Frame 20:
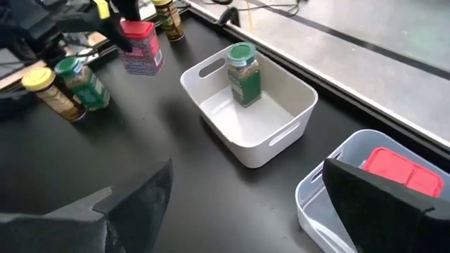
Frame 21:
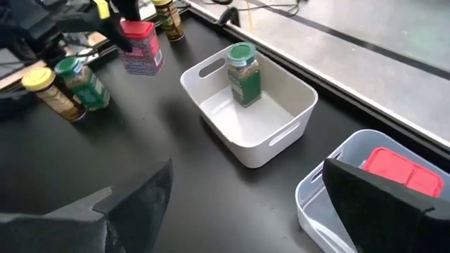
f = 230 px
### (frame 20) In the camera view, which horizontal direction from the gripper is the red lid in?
Left

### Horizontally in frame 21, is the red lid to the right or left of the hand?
Left

